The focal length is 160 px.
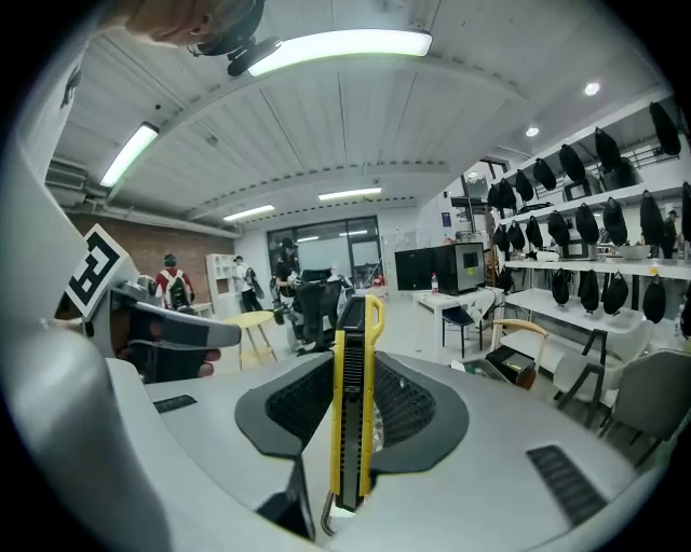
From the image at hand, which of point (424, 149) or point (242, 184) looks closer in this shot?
point (424, 149)

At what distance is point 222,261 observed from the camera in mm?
3811

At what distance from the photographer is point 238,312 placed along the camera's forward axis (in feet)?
12.277

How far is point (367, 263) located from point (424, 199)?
7.690ft

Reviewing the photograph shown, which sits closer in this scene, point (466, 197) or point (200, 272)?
point (200, 272)

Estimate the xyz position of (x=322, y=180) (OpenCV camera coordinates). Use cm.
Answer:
(-51.7, -163.5, 257.4)

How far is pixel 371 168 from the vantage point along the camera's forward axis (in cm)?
254.1

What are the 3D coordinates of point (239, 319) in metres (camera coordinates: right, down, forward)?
(-1.283, 0.510, 1.605)

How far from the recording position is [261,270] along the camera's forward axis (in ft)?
14.680

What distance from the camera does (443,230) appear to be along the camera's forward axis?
4305 mm

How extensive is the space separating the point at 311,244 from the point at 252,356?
344.8 cm

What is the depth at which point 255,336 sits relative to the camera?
2.632 metres

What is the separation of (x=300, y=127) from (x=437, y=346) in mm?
2783

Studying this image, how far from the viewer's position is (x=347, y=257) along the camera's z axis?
4.530m

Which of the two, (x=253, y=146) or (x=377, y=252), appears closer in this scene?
(x=253, y=146)

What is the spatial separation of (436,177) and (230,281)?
5.915 m

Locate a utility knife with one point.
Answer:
(354, 377)

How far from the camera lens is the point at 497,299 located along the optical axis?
1244 mm
